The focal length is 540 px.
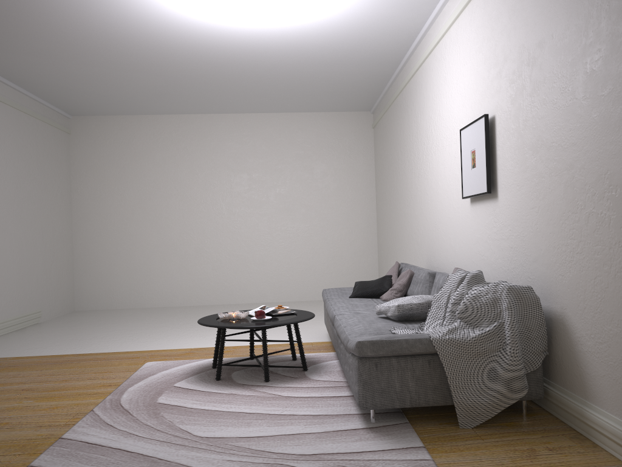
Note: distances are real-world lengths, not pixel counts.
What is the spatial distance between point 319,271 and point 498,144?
18.7 feet

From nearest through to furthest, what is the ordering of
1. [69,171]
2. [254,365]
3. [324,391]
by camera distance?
[324,391] → [254,365] → [69,171]

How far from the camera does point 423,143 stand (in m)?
5.92

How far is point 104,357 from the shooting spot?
16.8 ft

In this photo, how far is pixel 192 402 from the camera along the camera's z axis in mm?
3540

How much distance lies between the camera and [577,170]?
9.15 ft

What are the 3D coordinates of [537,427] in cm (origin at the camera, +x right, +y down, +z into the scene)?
(111, 105, 292)

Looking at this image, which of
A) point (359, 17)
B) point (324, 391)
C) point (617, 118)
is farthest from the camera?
point (359, 17)

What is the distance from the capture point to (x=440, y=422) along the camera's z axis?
3.05 m

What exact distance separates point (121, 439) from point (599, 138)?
291 centimetres

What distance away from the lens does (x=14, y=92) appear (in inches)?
281

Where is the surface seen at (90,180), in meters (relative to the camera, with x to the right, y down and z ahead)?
(-4.00, -0.88, 8.91)

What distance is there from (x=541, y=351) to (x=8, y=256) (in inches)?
257

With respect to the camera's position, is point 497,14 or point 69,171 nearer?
point 497,14

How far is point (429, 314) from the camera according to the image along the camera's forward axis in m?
3.50

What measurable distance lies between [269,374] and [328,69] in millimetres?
4179

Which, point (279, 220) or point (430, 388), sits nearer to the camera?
point (430, 388)

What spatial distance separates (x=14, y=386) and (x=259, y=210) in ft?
17.5

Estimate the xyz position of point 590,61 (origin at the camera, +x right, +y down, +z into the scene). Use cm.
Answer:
(127, -85, 264)

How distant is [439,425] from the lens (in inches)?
118

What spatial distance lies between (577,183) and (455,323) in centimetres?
101

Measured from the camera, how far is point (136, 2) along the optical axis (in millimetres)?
4763
